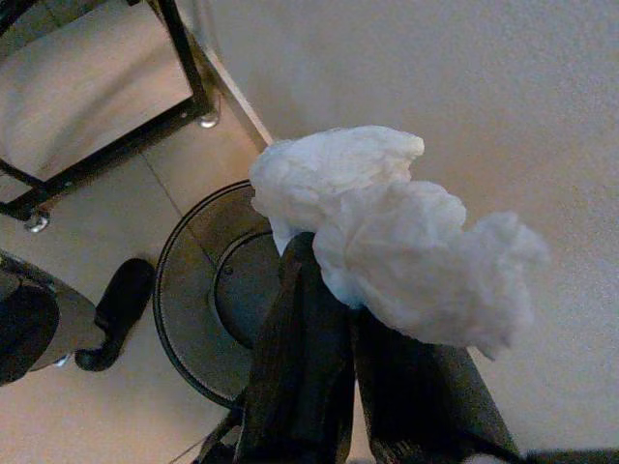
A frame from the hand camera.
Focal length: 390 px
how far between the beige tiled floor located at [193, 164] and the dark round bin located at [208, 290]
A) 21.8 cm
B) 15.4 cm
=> A
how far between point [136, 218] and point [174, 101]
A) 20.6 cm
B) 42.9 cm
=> A
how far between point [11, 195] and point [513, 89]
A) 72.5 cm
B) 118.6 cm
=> A
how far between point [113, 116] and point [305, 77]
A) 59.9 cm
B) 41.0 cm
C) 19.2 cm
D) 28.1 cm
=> B
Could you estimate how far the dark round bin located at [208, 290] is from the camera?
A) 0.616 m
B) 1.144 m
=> A
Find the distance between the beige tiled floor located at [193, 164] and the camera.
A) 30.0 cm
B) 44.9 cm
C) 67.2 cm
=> C
